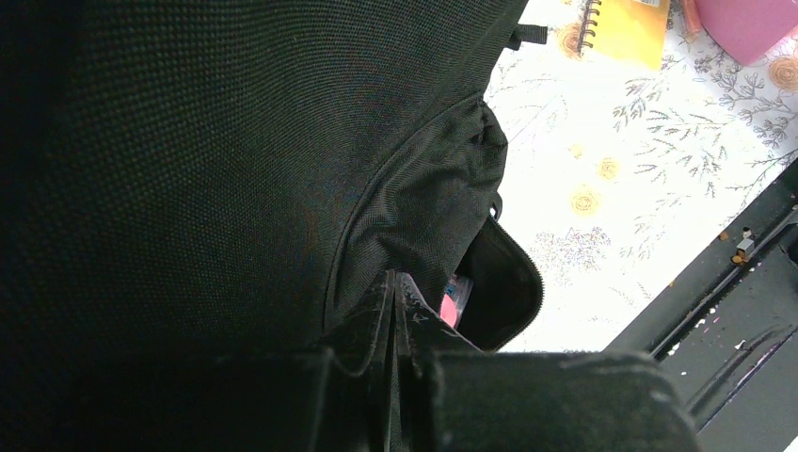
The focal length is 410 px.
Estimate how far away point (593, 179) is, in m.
0.395
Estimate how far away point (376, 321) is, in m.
0.096
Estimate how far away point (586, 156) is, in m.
0.399
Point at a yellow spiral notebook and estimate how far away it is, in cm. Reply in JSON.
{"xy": [624, 24], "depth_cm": 42.0}
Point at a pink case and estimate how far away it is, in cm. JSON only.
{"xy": [746, 24], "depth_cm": 39.0}
